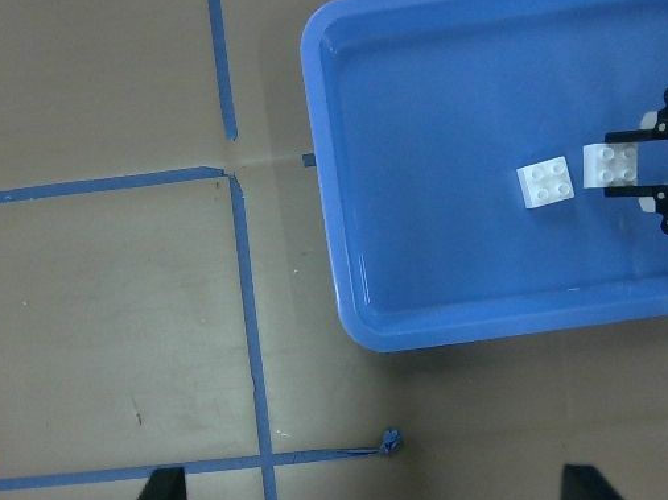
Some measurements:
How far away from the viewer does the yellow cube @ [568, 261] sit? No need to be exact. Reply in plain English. I don't see a yellow cube.
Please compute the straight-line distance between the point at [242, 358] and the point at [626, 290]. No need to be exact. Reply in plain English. Best guess: 31 cm.
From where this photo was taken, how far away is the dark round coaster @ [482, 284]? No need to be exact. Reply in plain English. I don't see a dark round coaster.
